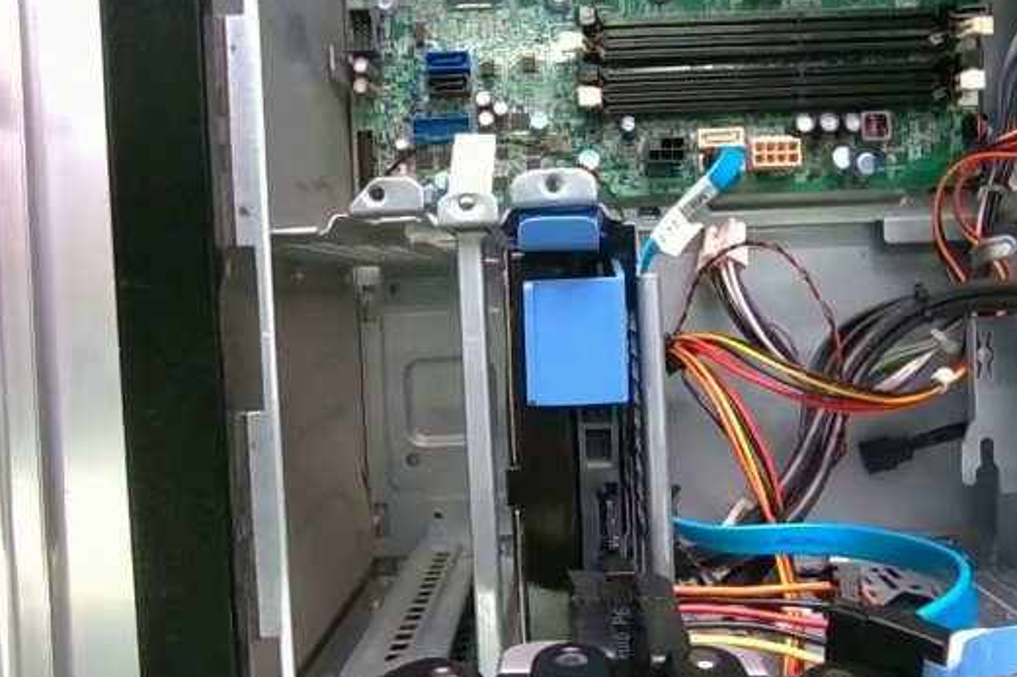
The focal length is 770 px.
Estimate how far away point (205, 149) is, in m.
0.14
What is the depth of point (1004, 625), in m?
0.24
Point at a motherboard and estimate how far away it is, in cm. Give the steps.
Pixel: (631, 6)
Opposite edges: (352, 19), (982, 19)
Size in the image = 982 - 352 = 630 px
Physical size ≈ 23.5 cm
Distance from the camera = focal length * physical size / size in the image = 770 * 23.5 / 630 = 28.7 cm
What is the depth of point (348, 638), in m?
0.23
